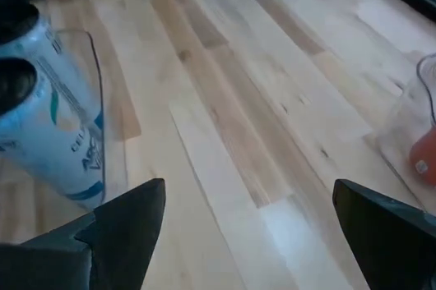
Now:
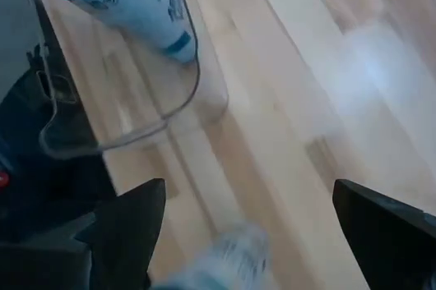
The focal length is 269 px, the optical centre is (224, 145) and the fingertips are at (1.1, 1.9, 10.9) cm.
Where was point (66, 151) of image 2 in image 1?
out of view
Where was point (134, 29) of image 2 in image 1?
[38, 172]
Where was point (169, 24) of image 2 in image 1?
[80, 172]
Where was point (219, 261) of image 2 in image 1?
out of view
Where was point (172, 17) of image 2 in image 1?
[85, 166]
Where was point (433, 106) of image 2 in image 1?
out of view
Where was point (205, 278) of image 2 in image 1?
out of view
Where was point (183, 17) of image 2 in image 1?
[100, 168]
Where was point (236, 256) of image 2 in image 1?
out of view
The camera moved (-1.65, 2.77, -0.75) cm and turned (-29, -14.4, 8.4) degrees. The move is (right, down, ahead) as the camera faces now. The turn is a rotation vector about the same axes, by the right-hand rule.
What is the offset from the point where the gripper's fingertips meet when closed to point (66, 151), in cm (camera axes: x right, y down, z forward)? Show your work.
Match in image 1: out of view, so can't triangulate
Depth by eye ≈ 25.4 cm
Right of the camera ≈ -15.1 cm
Down from the camera ≈ 0.6 cm
Offset = (right, down, depth) - fingertips = (-15.1, 0.6, 25.4) - (1.1, 1.9, 10.9) = (-16.2, -1.3, 14.5) cm
Would the fingertips close on that exact spot? no
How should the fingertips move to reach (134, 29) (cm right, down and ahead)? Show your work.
Match in image 1: (38, 172)
Lens distortion: small
Without the rotation = (38, 172) rotated by (29, 14.4, -8.4) degrees = (114, 56)
Disparity in y = 56 - 29 = 27 px
Pixels from centre = 56 - 145 = -89 px
Depth = (focal length * move down - pixels from centre * move ahead) / disparity = (269 * 2.77 - (-89) * (-0.75)) / 27 = (745.13 - 66.75) / 27 = 678.38 / 27 = 25.1 cm
Right of the camera = (x - centre x) * depth / focal length = (134 - 224) * 25.1 / 269 = -8.4 cm
Down from the camera = (y - centre y) * depth / focal length = (29 - 145) * 25.1 / 269 = -10.8 cm
Offset = (right, down, depth) - fingertips = (-8.4, -10.8, 25.1) - (1.1, 1.9, 10.9) = (-9.5, -12.7, 14.2) cm
Would the fingertips close on that exact spot? no
